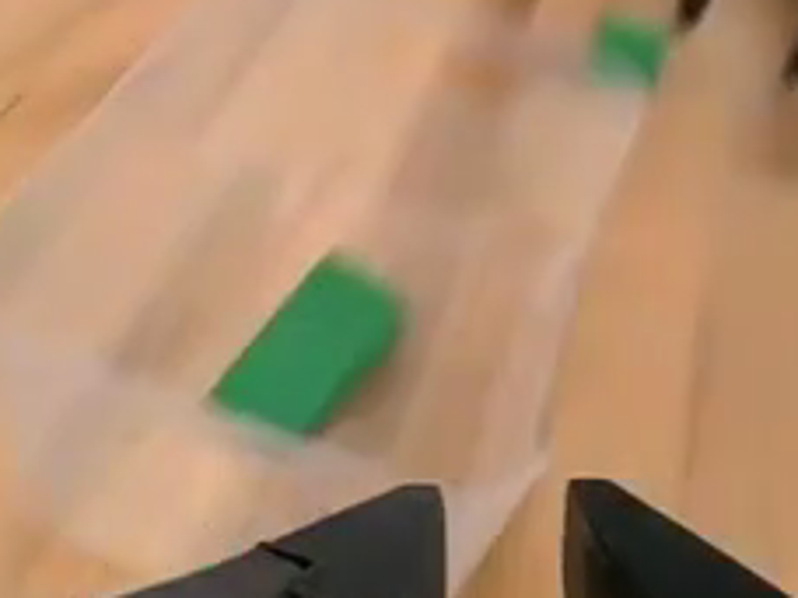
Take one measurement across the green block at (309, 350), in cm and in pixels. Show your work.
Actual span ≈ 3.3 cm
Endpoints: (273, 320), (356, 389)
Span in the image = √((356 - 273)² + (389 - 320)²) = 108 px
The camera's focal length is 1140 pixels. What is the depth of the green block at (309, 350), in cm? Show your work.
Distance = focal length × actual span / span in the image = 1140 × 3.3 / 108 = 34.8 cm
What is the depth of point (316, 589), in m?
0.072
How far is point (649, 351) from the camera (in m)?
0.399
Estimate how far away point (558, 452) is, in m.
0.357
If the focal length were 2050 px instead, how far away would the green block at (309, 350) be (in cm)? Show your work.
Distance = focal length × actual span / span in the image = 2050 × 3.3 / 108 = 62.6 cm
